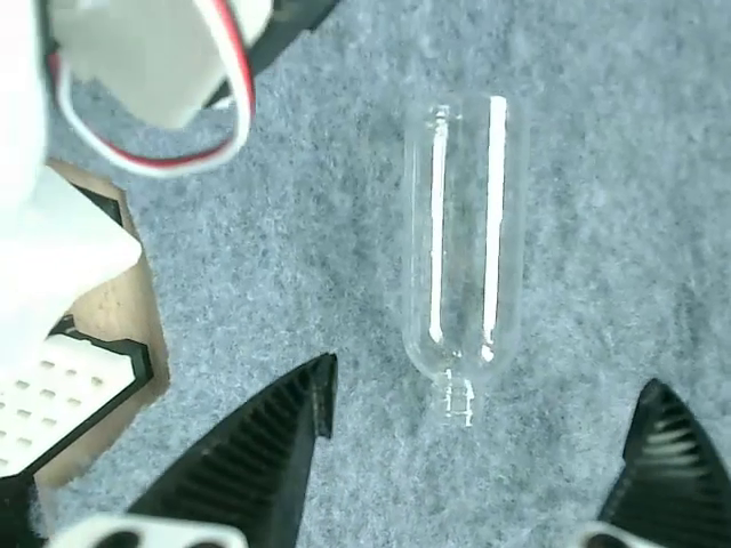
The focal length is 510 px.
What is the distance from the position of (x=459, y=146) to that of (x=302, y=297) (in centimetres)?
8.3

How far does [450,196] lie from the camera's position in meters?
0.20

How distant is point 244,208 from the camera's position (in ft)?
0.63

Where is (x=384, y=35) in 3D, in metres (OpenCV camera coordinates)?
(0.002, -0.088, 0.190)

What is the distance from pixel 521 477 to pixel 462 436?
0.03m

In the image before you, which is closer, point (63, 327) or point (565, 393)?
point (63, 327)

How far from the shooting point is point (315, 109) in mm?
190

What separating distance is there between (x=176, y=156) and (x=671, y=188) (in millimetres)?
191

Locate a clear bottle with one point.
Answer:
[463,275]

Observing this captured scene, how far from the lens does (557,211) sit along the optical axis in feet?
0.66

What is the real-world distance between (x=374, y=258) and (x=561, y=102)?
0.09m

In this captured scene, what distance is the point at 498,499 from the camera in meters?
0.21

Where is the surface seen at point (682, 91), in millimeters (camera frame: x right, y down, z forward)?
(119, -72, 203)

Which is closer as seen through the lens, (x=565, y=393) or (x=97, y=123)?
(x=97, y=123)

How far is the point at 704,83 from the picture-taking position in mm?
204

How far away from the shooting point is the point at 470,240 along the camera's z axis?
20.0 cm

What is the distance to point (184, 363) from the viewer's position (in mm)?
194
